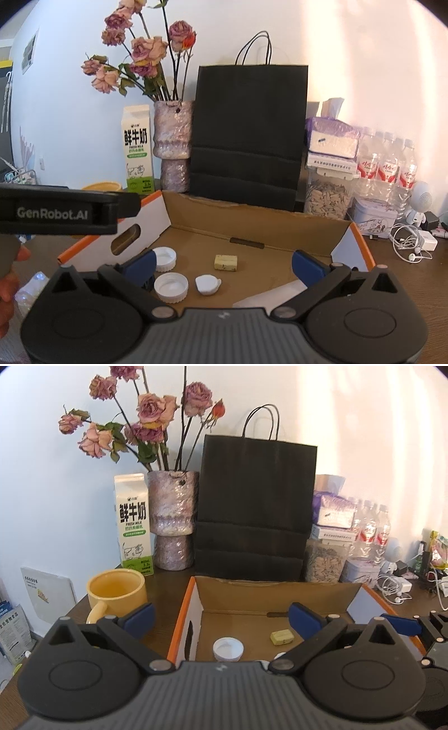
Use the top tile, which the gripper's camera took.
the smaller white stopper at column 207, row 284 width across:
0.03 m
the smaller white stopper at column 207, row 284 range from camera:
0.24 m
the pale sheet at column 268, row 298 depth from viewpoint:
0.19 m
